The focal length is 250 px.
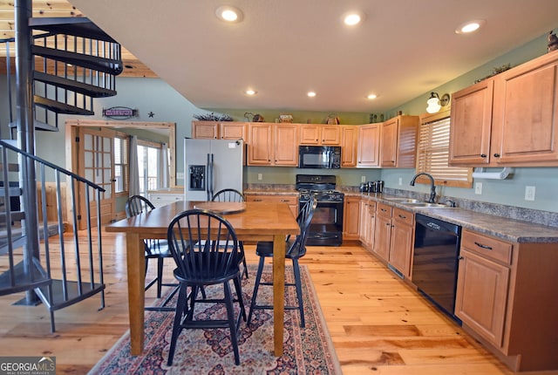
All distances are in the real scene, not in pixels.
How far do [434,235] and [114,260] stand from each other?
3.79m

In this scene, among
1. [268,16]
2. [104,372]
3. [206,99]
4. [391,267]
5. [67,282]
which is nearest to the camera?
[104,372]

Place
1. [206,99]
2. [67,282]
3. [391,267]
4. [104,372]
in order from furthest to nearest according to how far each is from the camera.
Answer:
[206,99], [391,267], [67,282], [104,372]

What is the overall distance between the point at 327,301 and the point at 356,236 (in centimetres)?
200

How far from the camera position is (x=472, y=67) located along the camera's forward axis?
104 inches

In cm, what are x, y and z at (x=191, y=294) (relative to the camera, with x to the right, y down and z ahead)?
(-69, 84, 198)

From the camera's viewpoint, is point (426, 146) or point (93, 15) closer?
point (93, 15)

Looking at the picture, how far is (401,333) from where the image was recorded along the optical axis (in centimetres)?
197

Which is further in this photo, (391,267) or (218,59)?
(391,267)

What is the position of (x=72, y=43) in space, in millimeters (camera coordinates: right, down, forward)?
(-3134, -2193, 3826)

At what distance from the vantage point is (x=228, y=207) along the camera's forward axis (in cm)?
233

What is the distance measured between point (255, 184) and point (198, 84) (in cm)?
205

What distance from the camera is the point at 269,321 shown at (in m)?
2.08

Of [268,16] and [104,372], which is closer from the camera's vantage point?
[104,372]

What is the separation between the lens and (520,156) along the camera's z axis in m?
1.81

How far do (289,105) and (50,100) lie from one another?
310 centimetres

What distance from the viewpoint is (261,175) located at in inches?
188

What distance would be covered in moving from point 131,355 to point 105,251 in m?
2.53

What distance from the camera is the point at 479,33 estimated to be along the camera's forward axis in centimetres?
201

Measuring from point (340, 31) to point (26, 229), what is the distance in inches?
124

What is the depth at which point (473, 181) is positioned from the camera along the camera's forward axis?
2.61m

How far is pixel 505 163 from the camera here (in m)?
1.95

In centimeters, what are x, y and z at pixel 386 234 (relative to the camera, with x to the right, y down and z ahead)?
(138, 60, 323)
